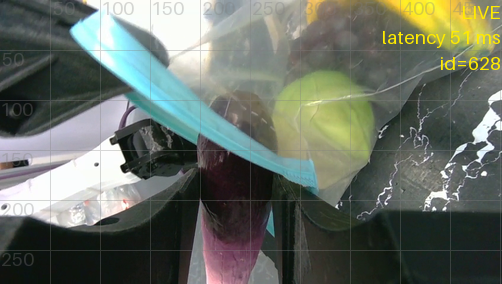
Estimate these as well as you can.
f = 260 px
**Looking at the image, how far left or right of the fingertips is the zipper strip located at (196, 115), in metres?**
Left 0.013 m

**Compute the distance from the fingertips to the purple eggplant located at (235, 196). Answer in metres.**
0.021 m

